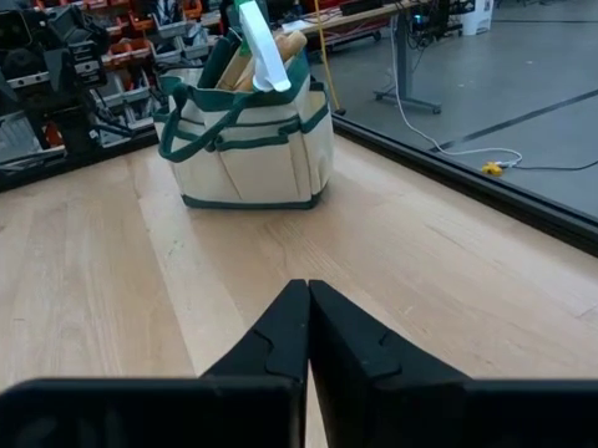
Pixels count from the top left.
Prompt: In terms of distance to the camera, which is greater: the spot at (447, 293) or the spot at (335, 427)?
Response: spot at (447, 293)

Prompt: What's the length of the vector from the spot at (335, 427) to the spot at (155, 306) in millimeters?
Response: 293

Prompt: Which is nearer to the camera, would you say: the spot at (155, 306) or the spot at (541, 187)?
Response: spot at (155, 306)

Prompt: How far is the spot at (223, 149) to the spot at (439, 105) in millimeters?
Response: 3028

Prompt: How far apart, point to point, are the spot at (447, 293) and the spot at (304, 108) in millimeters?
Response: 194

